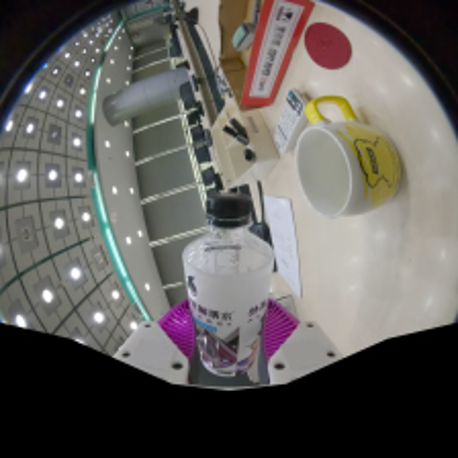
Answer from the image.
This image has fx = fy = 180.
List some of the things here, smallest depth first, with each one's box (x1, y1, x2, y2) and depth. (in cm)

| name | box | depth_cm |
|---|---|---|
| yellow and white mug | [294, 96, 401, 219] | 9.6 |
| small white box | [274, 90, 309, 153] | 22.9 |
| white paper sheet | [264, 196, 301, 296] | 49.5 |

